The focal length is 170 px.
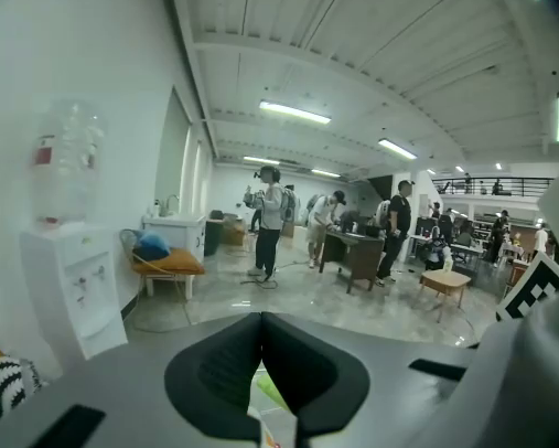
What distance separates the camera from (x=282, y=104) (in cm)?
247.4

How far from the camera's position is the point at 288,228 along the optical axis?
6.42 m

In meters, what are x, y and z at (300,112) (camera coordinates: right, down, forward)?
(0.395, -1.929, 2.616)

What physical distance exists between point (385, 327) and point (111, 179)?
9.129 ft

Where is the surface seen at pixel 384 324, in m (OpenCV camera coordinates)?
(1.166, 1.074, 1.520)

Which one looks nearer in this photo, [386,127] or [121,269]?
[121,269]

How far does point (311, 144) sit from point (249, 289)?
439.9 cm

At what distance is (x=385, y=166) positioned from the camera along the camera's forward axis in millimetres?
5445

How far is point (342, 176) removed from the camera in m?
5.75

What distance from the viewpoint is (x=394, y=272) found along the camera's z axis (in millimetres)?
3506

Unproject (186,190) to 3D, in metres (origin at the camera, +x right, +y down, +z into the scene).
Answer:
(-2.012, -0.760, 3.305)

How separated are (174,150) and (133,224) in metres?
1.73

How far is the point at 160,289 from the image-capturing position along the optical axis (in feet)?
5.21

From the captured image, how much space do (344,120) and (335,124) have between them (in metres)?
0.26

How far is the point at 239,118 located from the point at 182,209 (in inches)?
96.39

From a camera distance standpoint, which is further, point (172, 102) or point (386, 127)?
point (386, 127)

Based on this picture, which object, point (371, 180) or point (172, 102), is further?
point (371, 180)

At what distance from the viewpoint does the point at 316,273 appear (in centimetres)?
304.1

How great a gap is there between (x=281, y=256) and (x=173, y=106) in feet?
11.78

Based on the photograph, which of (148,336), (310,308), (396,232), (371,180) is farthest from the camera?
(371,180)

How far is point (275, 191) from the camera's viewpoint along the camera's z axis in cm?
225.9

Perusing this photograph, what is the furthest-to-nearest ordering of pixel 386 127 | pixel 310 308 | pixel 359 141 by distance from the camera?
pixel 359 141 → pixel 386 127 → pixel 310 308

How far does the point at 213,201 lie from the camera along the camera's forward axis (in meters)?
5.03
